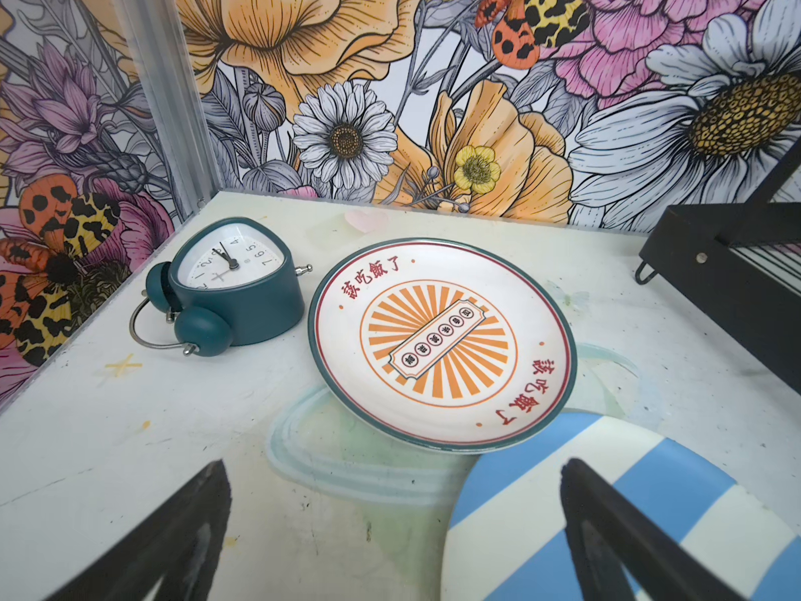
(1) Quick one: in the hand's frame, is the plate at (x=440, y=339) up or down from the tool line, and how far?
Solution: 6.4 centimetres down
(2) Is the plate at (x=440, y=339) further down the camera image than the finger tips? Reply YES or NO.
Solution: NO
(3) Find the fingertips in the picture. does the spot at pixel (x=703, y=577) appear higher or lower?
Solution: lower
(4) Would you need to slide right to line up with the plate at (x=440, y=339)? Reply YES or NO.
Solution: YES
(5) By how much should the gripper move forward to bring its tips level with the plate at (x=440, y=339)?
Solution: 16.0 centimetres
